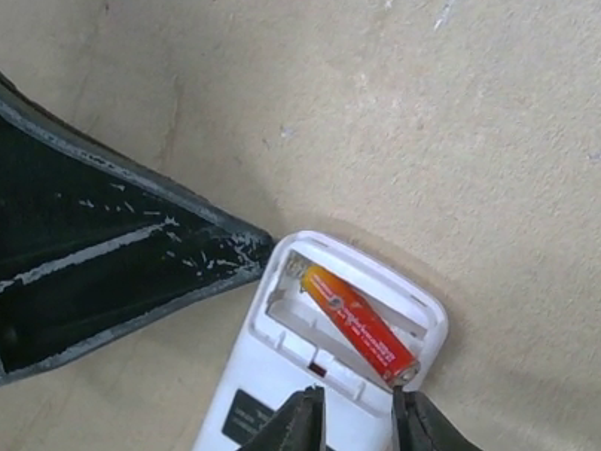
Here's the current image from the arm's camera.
camera to pixel [189, 174] distance pls
Use cm.
21.6 cm
How far away from the viewer does pixel [231, 328] sit in cm?
21.4 cm
Say the depth of pixel [521, 375]. Use cm.
16.9 cm
Pixel [173, 285] farther than pixel [421, 433] by in cm?
7.5 cm
What depth would a depth sensor at the camera report for pixel [156, 369] in cm?
23.0 cm
Can you tell if pixel [348, 271] is more than 23 cm away from the camera?
nope
